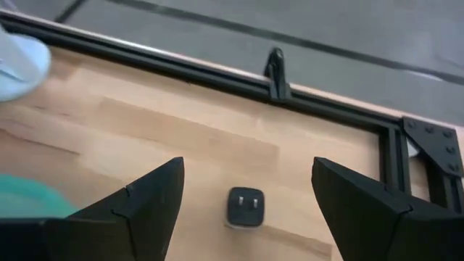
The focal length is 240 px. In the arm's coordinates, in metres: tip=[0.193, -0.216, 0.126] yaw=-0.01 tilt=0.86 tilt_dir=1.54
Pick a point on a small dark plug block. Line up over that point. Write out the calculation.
Small dark plug block: pixel (246, 206)
Spot straight below the gripper: (239, 208)
Error right in the picture ~ 0.005 m
Error up in the picture ~ 0.001 m
Picture right, in the arm's axes = (cos(yaw), sin(yaw)) = (cos(-0.01), sin(-0.01)) = (1.000, -0.010)
Picture up, in the arm's axes = (-sin(yaw), cos(yaw)) = (0.010, 1.000)
Move = error right * picture right + error up * picture up = 0.005 * (1.000, -0.010) + 0.001 * (0.010, 1.000) = (0.005, 0.001) m
Target = tip + move = (0.193, -0.216) + (0.005, 0.001) = (0.198, -0.215) m
Length of the move = sqrt(0.005**2 + 0.001**2) = 0.005 m
Lined up before the move (within 0.02 m)? 0.005 < 0.02, so yes
